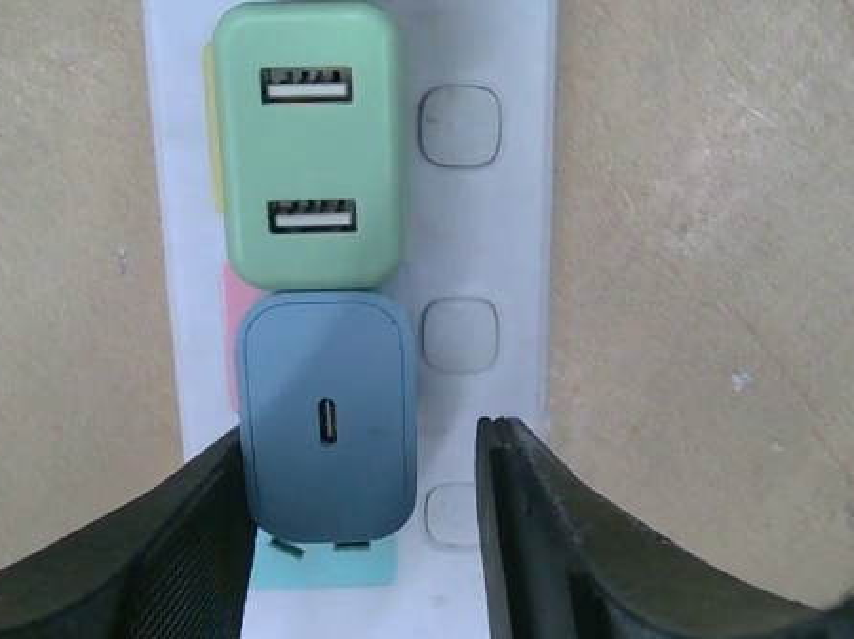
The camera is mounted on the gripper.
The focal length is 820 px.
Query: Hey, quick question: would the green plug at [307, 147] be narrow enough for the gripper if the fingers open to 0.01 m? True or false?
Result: false
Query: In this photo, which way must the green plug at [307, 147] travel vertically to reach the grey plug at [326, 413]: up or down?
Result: down
